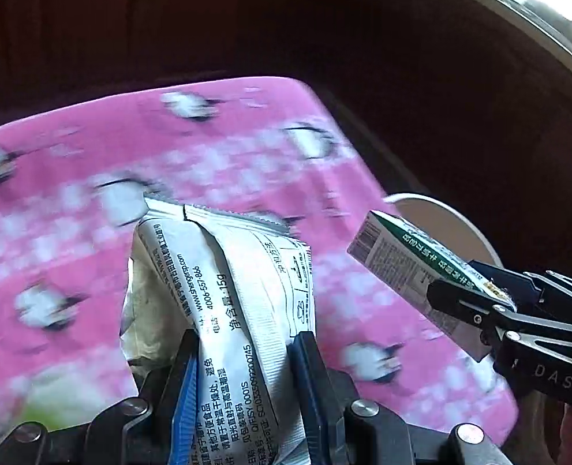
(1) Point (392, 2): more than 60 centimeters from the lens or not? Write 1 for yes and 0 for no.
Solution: 1
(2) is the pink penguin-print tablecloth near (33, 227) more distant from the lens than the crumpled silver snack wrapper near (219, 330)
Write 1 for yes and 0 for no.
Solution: 1
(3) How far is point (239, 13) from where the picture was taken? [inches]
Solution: 43.2 inches
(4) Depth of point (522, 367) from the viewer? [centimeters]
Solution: 12.1 centimeters
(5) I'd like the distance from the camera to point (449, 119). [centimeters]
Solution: 110.5 centimeters
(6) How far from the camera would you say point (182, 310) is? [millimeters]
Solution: 102 millimeters
